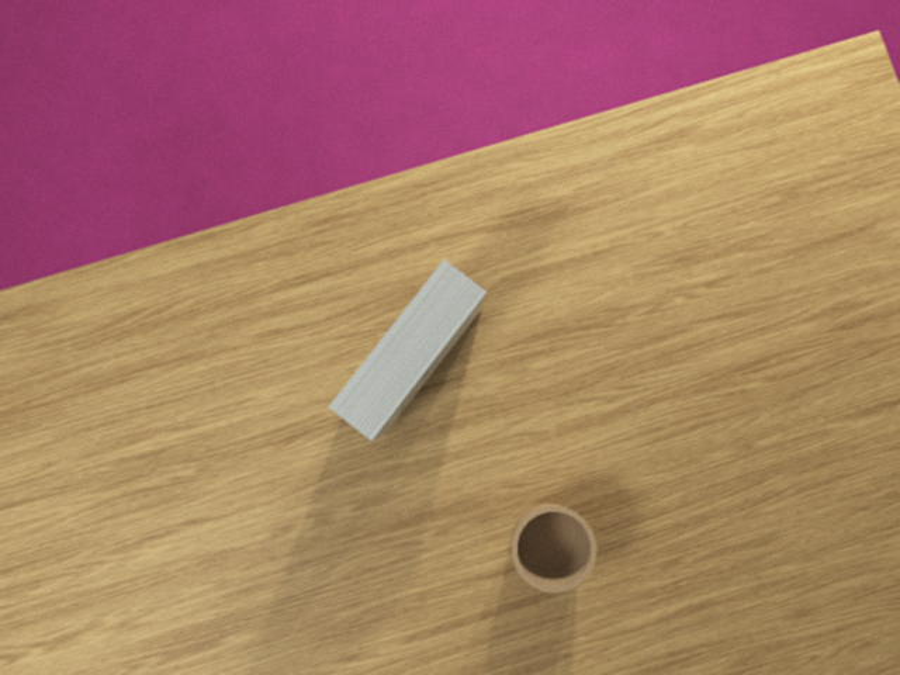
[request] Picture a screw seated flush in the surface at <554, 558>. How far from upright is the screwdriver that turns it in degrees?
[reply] 1
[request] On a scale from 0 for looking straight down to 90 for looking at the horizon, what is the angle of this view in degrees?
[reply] 6
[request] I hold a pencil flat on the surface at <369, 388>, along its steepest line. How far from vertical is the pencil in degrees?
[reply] 90
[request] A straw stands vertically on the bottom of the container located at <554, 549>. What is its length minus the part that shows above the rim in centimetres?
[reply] 5
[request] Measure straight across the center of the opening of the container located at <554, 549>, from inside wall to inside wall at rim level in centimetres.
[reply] 6
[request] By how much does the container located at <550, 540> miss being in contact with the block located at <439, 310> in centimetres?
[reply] 14
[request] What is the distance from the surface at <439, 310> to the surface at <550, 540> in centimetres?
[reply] 24
